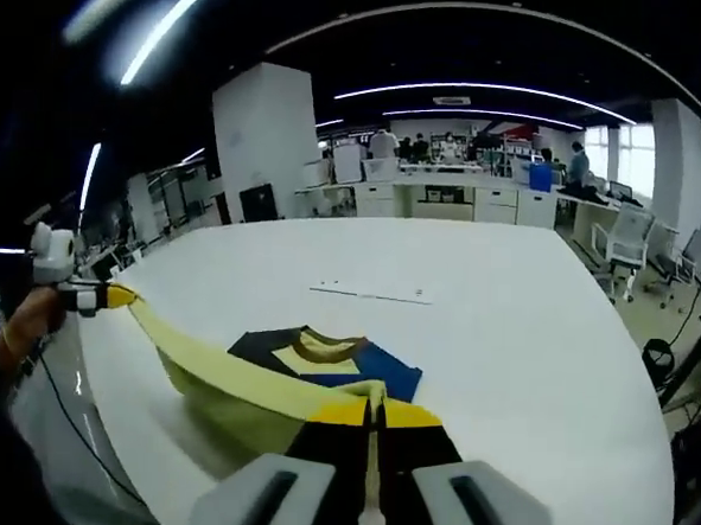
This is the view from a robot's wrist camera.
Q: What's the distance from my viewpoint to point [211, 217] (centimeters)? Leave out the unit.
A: 505.4
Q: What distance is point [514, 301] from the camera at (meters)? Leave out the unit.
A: 0.428
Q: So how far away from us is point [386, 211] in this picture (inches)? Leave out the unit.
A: 91.4
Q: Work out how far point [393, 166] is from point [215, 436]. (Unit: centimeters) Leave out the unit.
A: 243.3
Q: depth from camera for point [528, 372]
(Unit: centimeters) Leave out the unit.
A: 26.8
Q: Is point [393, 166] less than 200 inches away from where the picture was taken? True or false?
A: True
